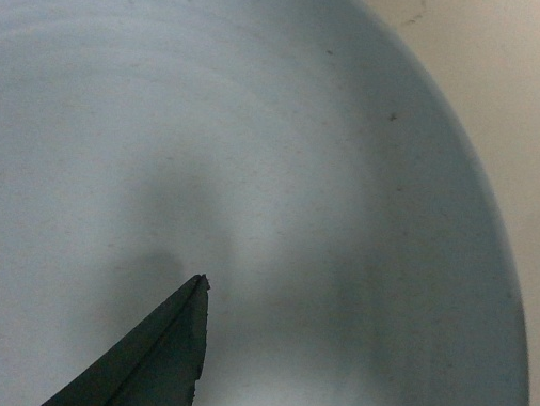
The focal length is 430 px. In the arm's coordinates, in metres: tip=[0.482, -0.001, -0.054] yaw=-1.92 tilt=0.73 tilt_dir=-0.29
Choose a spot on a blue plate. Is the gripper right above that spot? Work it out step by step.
Blue plate: pixel (255, 189)
Spot straight below the gripper: (362, 277)
Offset right in the picture ≈ -0.027 m
Offset up in the picture ≈ 0.022 m
Picture right, in the arm's axes = (cos(yaw), sin(yaw)) = (cos(-1.92), sin(-1.92)) = (-0.342, -0.940)
Picture up, in the arm's axes = (-sin(yaw), cos(yaw)) = (0.940, -0.342)
Move = offset right · picture right + offset up · picture up = -0.027 · (-0.342, -0.940) + 0.022 · (0.940, -0.342) = (0.030, 0.018) m
Goal = tip + move = (0.482, -0.001) + (0.030, 0.018) = (0.512, 0.017) m
Distance to move = √(0.030² + 0.018²) = 0.035 m
Lined up (within 0.02 m)? 0.035 ≥ 0.02, so no
